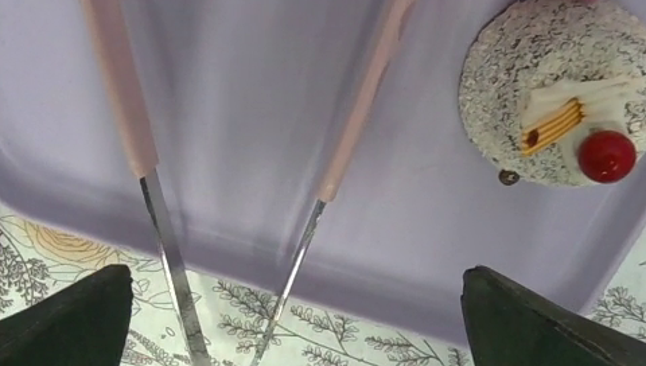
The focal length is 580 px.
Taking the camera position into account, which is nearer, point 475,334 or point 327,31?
point 475,334

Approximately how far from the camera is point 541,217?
196 millimetres

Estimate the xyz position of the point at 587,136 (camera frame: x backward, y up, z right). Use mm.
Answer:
(-152, 12, 68)

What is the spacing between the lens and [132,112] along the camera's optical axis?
0.561ft

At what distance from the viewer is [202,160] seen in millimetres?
193

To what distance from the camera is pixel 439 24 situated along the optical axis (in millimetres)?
174

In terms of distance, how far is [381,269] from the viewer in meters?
0.21

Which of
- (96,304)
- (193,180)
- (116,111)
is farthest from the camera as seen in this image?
(193,180)

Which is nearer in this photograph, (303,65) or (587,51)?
(587,51)

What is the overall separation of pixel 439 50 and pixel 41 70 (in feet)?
0.41

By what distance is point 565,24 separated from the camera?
151 millimetres

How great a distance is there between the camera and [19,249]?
0.21 m

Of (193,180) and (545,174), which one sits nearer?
(545,174)

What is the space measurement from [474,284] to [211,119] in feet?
0.32

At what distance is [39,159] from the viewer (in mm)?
196

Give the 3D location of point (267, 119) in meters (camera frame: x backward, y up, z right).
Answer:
(-0.187, 0.020, -0.018)

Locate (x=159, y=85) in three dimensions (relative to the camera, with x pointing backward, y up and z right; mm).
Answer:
(-184, 31, -52)

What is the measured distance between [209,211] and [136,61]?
0.06 meters

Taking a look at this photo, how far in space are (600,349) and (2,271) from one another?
0.685ft

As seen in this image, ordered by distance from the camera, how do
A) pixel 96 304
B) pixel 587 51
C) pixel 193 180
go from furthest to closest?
pixel 193 180
pixel 587 51
pixel 96 304

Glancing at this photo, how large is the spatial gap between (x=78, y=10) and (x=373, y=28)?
90 mm

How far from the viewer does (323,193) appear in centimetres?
18.5

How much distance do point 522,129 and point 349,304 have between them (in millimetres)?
87
